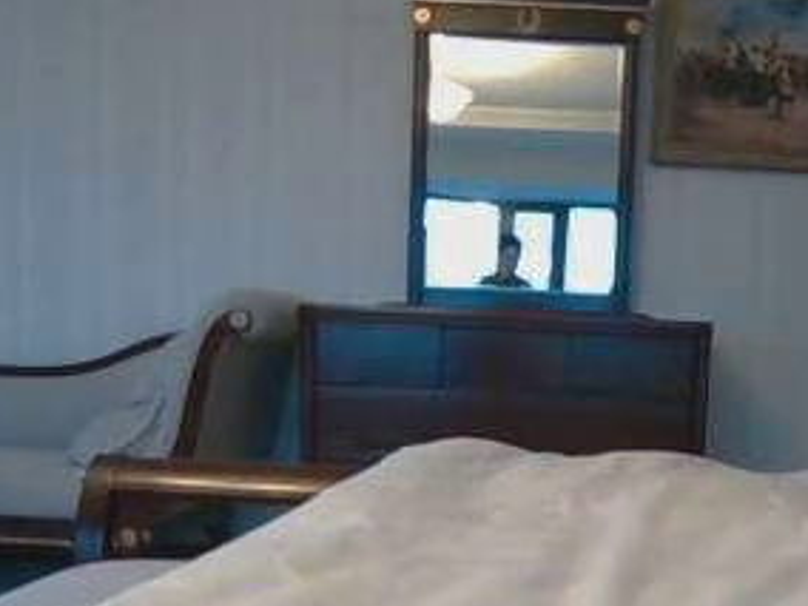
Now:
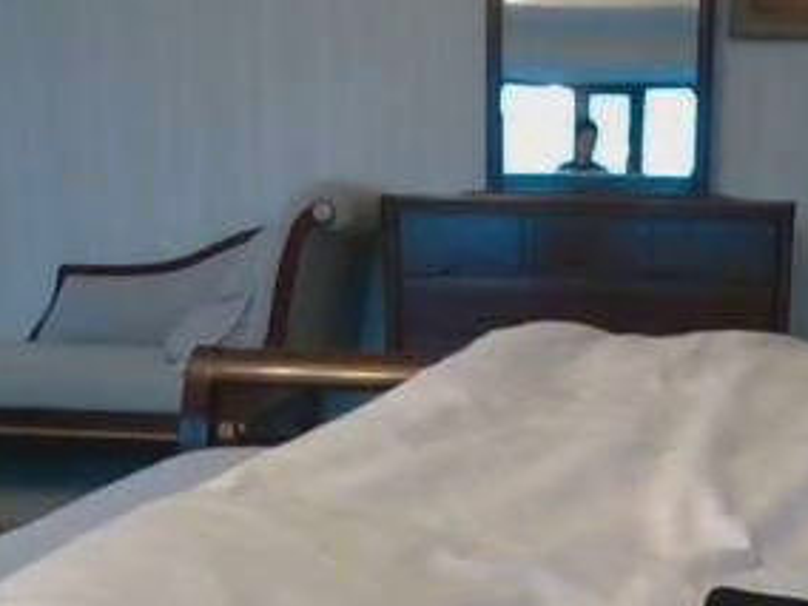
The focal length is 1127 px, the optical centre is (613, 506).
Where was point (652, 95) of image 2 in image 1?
[576, 214]
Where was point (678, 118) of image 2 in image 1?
[600, 237]
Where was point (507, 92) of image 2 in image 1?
[431, 207]
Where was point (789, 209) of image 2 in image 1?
[706, 329]
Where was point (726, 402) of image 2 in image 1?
[636, 530]
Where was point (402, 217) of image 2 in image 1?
[320, 327]
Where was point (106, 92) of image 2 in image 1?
[23, 193]
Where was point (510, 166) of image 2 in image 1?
[432, 279]
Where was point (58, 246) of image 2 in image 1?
out of view
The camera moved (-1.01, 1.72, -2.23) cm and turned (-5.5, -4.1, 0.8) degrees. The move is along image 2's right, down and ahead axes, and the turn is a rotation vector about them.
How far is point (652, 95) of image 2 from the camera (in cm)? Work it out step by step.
In image 1: (576, 214)
Lens distortion: small
Corrected for the turn = (576, 214) rotated by (5.5, 4.1, -0.8) degrees = (652, 95)
Parallax in x = 652 - 652 = 0 px, too small to triangulate
Depth by eye ≈ 350.5 cm
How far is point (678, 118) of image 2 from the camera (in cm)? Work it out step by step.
In image 1: (600, 237)
Lens distortion: small
Corrected for the turn = (600, 237) rotated by (5.5, 4.1, -0.8) degrees = (677, 119)
Parallax in x = 677 - 678 = -1 px, too small to triangulate
Depth by eye ≈ 351.7 cm
